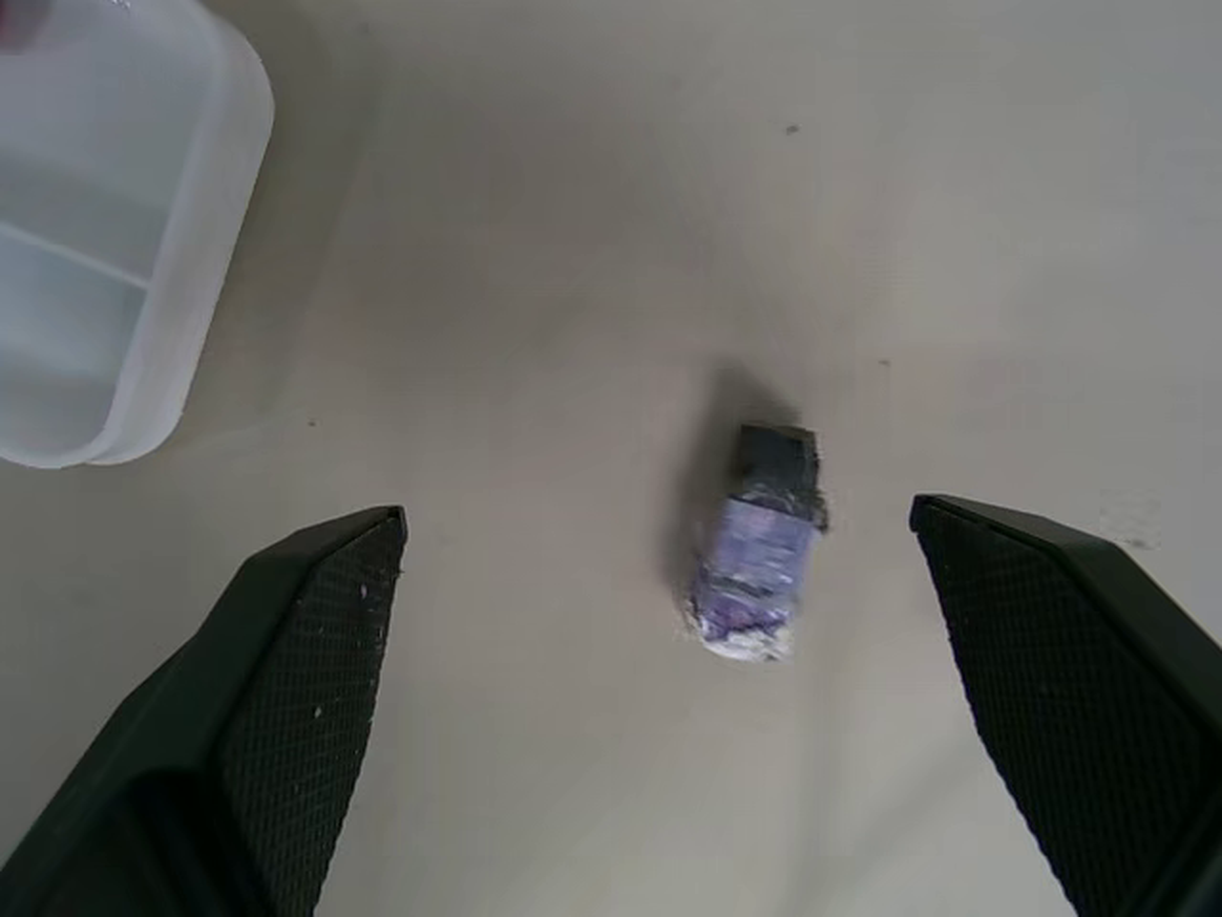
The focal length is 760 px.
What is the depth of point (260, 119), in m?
0.134
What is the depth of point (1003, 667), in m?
0.083
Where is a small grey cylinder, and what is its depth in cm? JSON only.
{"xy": [755, 553], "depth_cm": 13.7}
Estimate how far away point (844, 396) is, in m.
0.148
